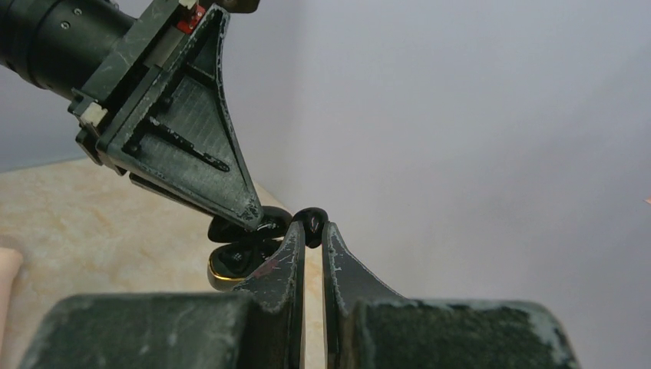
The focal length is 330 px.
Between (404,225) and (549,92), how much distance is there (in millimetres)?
308

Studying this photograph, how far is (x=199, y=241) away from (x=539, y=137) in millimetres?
562

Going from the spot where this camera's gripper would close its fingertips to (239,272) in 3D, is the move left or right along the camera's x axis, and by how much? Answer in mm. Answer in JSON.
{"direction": "left", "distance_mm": 46}

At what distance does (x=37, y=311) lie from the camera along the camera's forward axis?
1.286 ft

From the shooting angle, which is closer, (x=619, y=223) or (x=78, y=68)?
(x=78, y=68)

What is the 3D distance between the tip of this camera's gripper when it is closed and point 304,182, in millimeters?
570

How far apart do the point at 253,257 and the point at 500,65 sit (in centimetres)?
45.7

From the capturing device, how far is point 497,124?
0.497m

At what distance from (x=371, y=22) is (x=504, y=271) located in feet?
1.550

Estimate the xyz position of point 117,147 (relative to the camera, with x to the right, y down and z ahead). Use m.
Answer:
(-0.094, -0.018, 0.149)

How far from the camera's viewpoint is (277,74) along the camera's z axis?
679mm

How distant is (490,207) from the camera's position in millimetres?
535

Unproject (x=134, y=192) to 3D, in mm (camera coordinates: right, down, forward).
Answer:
(-348, 11, 600)

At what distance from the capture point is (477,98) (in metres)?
0.501

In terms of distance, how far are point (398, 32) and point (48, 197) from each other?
616 mm

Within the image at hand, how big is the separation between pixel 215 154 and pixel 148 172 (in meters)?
0.036

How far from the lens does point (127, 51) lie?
156mm

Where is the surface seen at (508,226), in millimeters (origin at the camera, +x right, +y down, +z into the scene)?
(293, 63, 528)

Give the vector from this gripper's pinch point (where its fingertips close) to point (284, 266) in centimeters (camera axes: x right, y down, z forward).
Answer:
(-0.8, 0.2, -5.4)

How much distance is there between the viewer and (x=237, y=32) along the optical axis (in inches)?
27.61

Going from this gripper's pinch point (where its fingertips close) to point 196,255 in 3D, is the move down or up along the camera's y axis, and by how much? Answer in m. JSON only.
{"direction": "down", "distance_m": 0.094}

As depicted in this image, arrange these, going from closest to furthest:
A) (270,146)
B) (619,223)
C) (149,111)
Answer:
(149,111), (619,223), (270,146)

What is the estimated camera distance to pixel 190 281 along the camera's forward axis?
508 millimetres

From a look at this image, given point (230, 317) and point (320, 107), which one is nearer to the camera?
point (230, 317)

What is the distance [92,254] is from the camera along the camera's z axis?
0.476 meters

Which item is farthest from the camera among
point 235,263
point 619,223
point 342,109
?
point 342,109

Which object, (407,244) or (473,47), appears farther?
(407,244)
